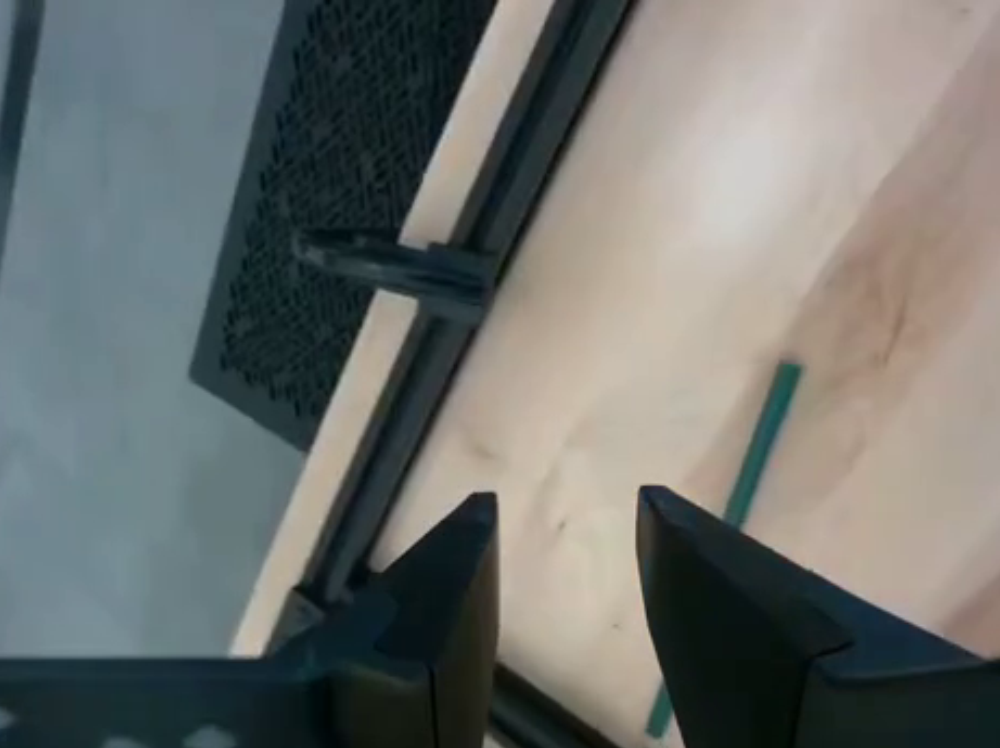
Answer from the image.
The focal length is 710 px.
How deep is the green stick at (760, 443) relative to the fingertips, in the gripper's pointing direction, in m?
0.127 meters
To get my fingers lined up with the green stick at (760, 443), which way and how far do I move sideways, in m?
Right 0.080 meters
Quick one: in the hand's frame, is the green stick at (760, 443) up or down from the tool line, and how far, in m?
Down 0.042 meters
